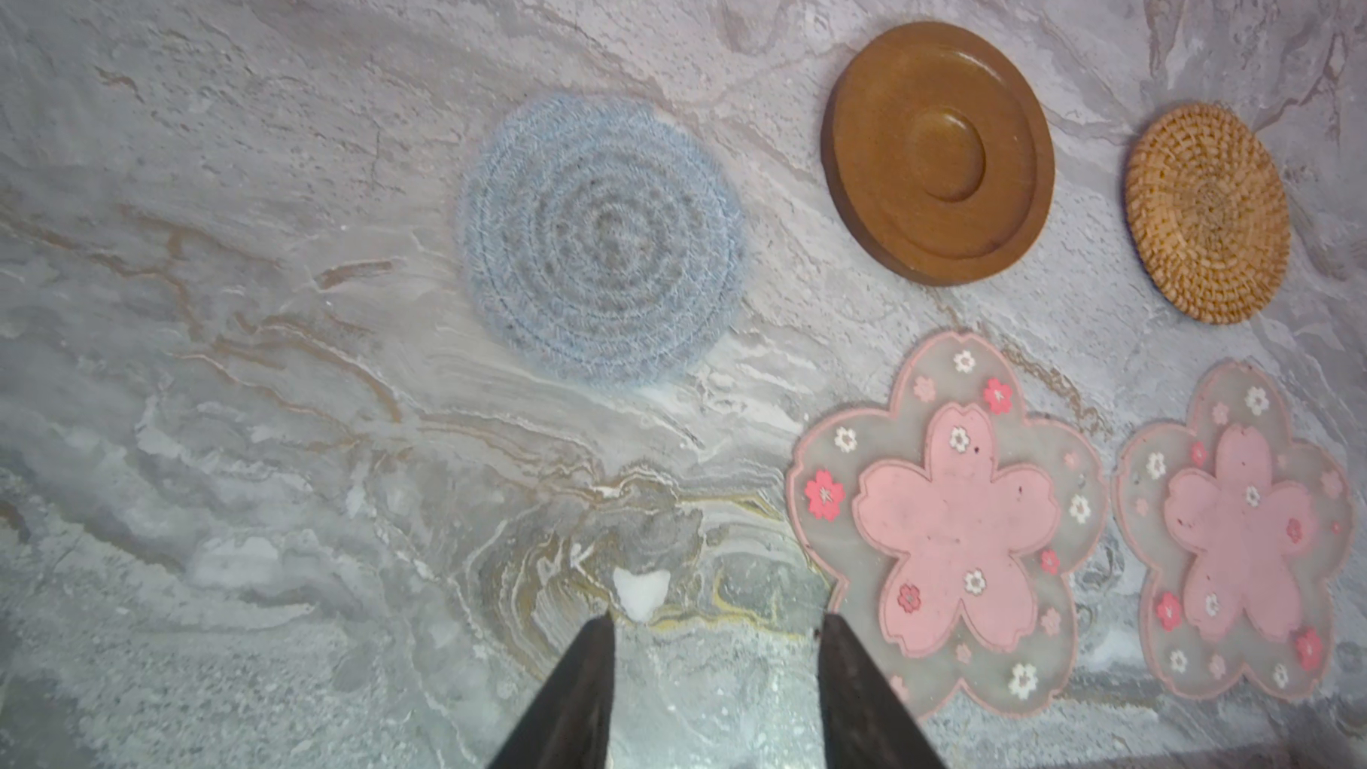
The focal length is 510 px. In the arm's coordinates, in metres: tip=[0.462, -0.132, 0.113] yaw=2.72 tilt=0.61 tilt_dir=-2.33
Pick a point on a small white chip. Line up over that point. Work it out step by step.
Small white chip: pixel (640, 591)
Spot straight below the gripper: (651, 527)
Offset right in the picture ≈ -0.004 m
Offset up in the picture ≈ -0.021 m
Picture right, in the arm's axes = (cos(yaw), sin(yaw)) = (cos(2.72), sin(2.72)) = (-0.912, 0.409)
Picture up, in the arm's axes = (-sin(yaw), cos(yaw)) = (-0.409, -0.912)
Move = offset right × picture right + offset up × picture up = -0.004 × (-0.912, 0.409) + (-0.021) × (-0.409, -0.912) = (0.012, 0.018) m
Goal = tip + move = (0.462, -0.132) + (0.012, 0.018) = (0.474, -0.114) m
Distance to move = √(0.012² + 0.018²) = 0.022 m
Already lined up (within 0.02 m)? 0.022 ≥ 0.02, so no
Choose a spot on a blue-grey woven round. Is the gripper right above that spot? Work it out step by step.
Blue-grey woven round: pixel (603, 237)
Spot straight below the gripper: (651, 527)
Offset right in the picture ≈ -0.020 m
Offset up in the picture ≈ 0.102 m
Picture right, in the arm's axes = (cos(yaw), sin(yaw)) = (cos(2.72), sin(2.72)) = (-0.912, 0.409)
Picture up, in the arm's axes = (-sin(yaw), cos(yaw)) = (-0.409, -0.912)
Move = offset right × picture right + offset up × picture up = -0.020 × (-0.912, 0.409) + 0.102 × (-0.409, -0.912) = (-0.023, -0.101) m
Goal = tip + move = (0.462, -0.132) + (-0.023, -0.101) = (0.439, -0.233) m
Distance to move = √((-0.023)² + (-0.101)²) = 0.104 m
Lined up (within 0.02 m)? 0.104 ≥ 0.02, so no
